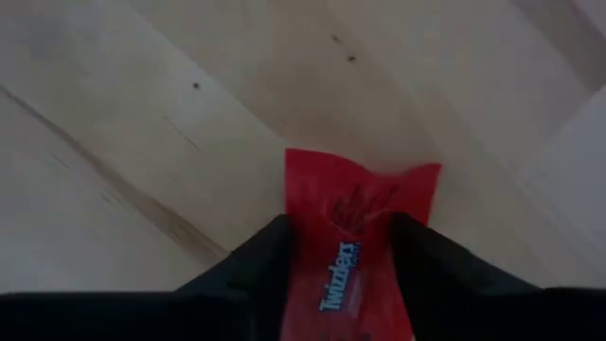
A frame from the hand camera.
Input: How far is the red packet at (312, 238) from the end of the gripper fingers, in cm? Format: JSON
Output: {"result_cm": 1.3}
